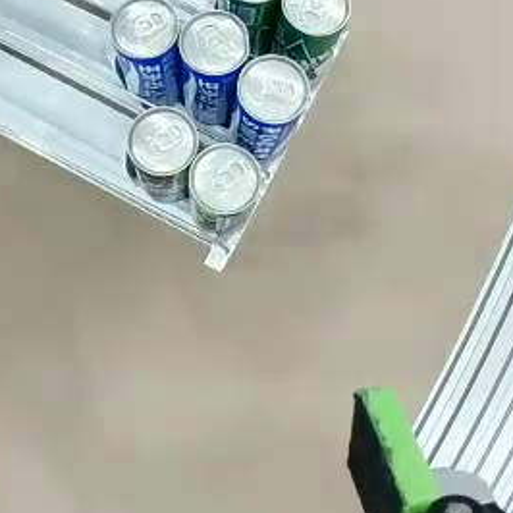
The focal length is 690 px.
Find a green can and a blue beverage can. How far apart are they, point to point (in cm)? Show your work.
Green can: pixel (313, 20), depth ≈ 49.1 cm
Blue beverage can: pixel (215, 45), depth ≈ 49.2 cm
Difference across the image ≈ 7.5 cm
Depth difference = 49.2 − 49.1 = 0.1 cm
Total distance = √(difference across the image² + depth difference²) = √(7.5² + 0.1²) = 7.5 cm
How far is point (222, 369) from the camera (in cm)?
58.7
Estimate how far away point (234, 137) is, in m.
0.584
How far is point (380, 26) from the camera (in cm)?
63.8
